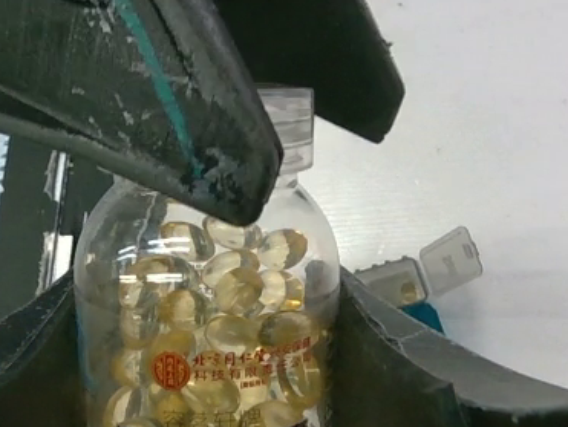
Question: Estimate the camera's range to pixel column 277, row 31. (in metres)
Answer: 0.140 m

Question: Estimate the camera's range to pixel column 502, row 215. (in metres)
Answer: 0.371 m

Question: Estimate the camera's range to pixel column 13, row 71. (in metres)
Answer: 0.083 m

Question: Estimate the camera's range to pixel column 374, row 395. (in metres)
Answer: 0.094 m

